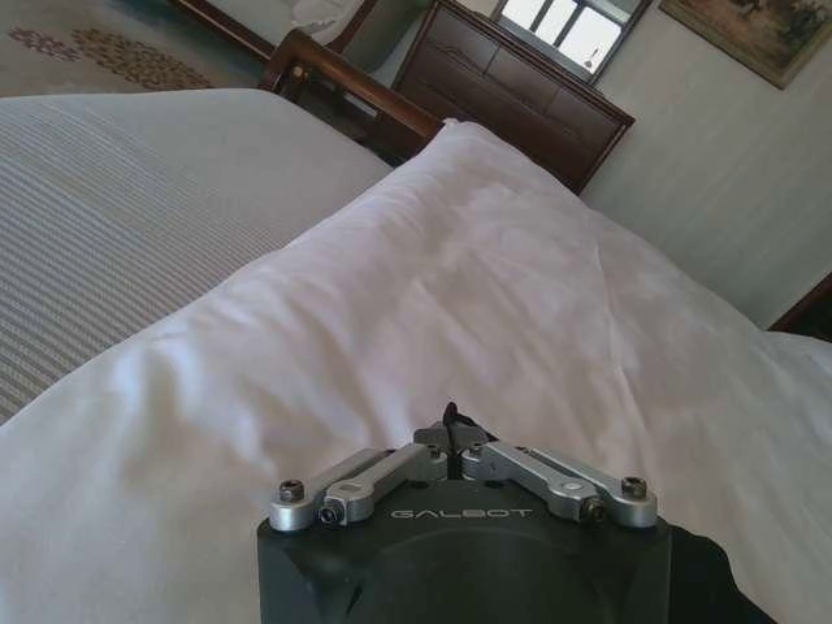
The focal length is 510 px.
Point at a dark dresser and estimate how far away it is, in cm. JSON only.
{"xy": [466, 70], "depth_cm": 257.8}
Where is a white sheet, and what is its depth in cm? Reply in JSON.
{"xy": [466, 282], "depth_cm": 48.8}
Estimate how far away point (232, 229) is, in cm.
68.1
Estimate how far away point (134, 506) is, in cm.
17.3
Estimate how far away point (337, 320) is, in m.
0.327
